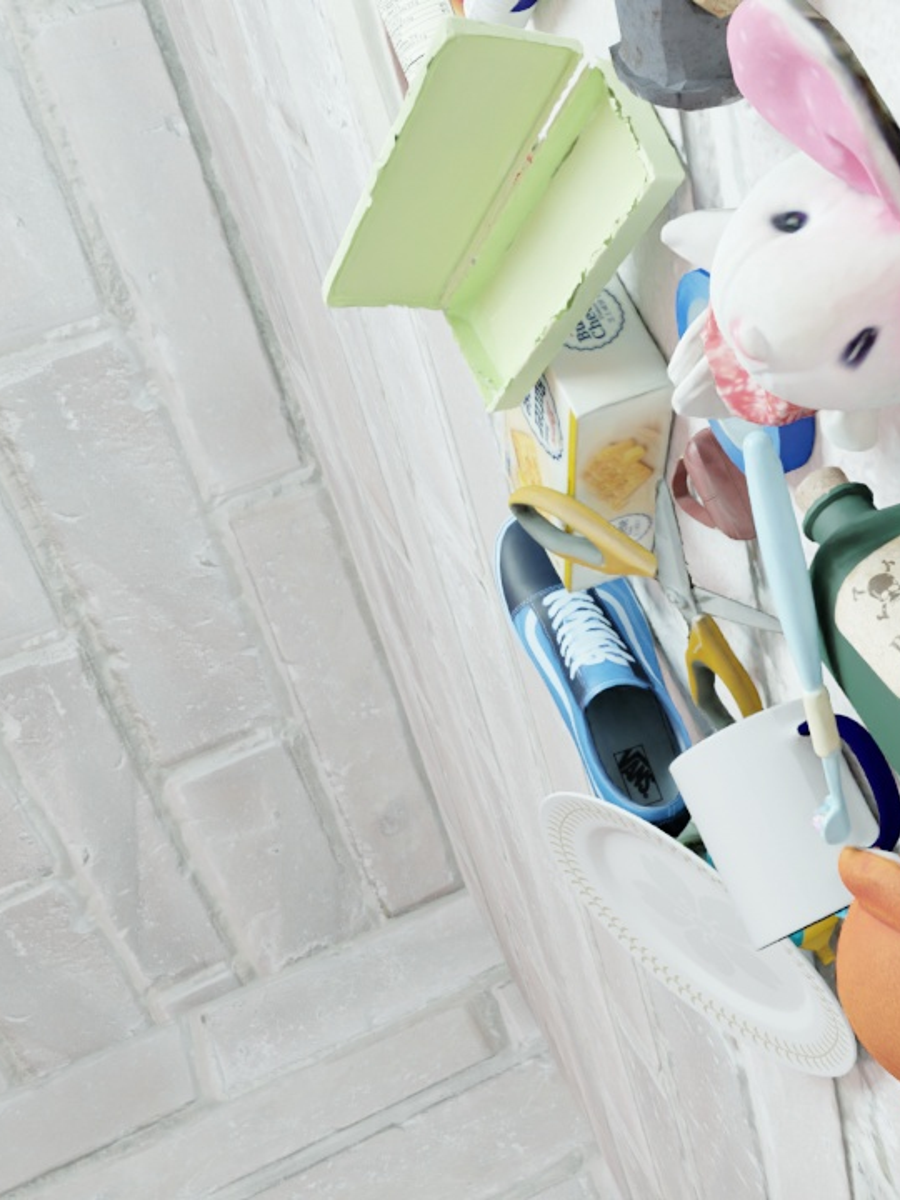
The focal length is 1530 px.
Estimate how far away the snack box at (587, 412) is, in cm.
85.7
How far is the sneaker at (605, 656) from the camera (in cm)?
95.3
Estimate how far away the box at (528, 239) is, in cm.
70.8
